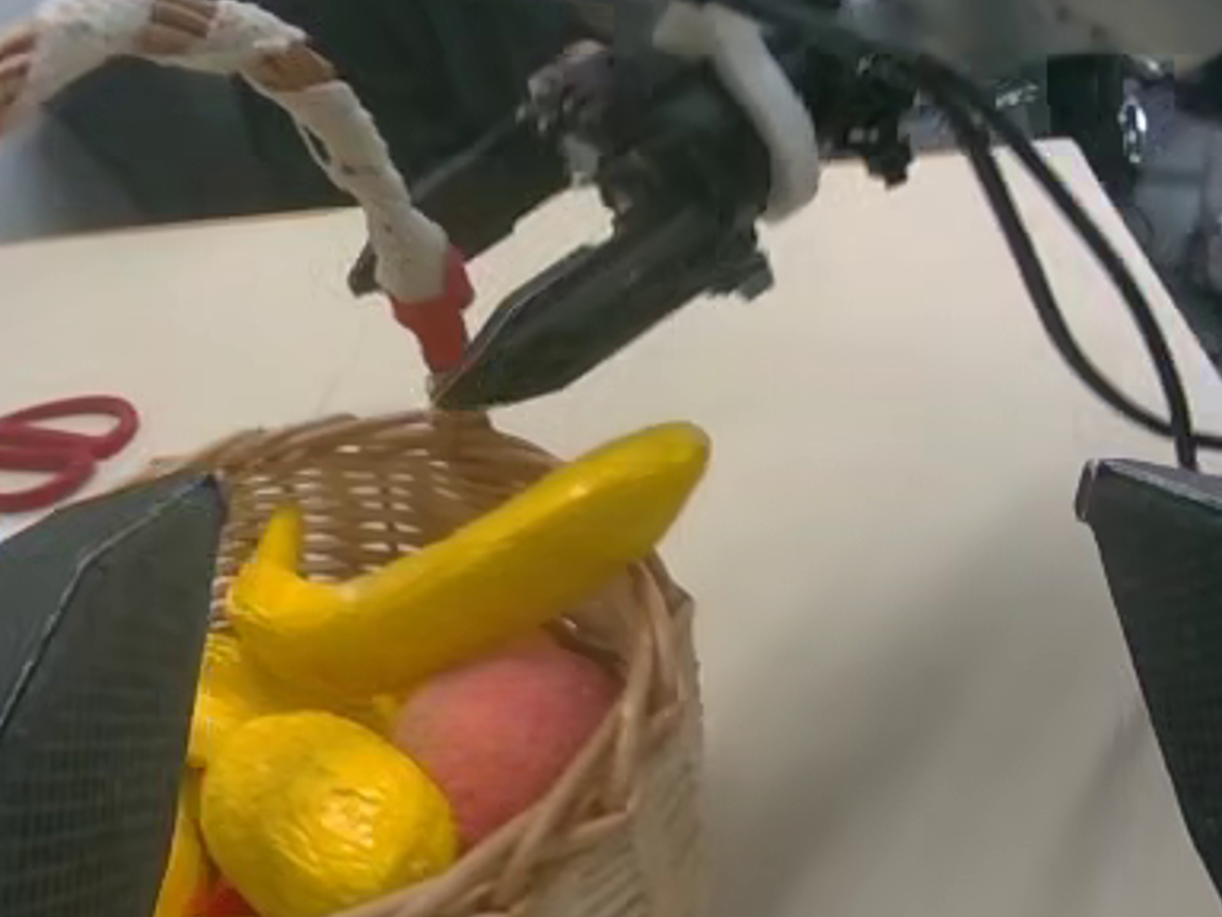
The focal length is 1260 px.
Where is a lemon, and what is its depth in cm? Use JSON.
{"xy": [326, 823], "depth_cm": 26.8}
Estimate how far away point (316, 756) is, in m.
0.286
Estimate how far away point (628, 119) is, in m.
0.308
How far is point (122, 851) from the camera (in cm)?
7.7
